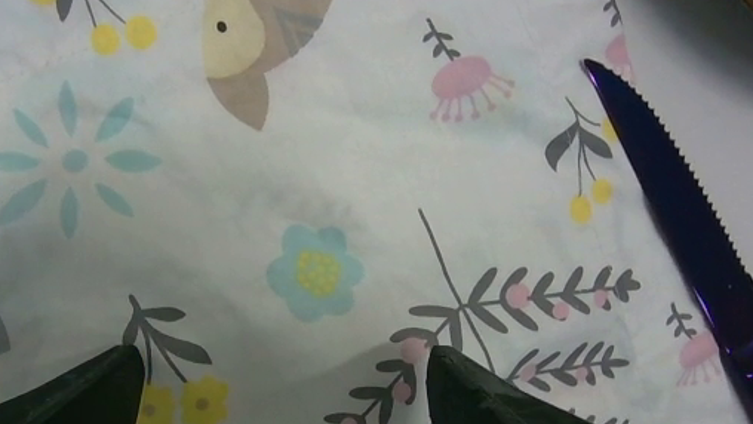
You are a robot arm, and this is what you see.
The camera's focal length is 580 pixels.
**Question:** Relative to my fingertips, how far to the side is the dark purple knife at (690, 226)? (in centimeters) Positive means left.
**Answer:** -12.6

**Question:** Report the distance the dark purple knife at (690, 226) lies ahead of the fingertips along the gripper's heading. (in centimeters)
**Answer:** 4.7

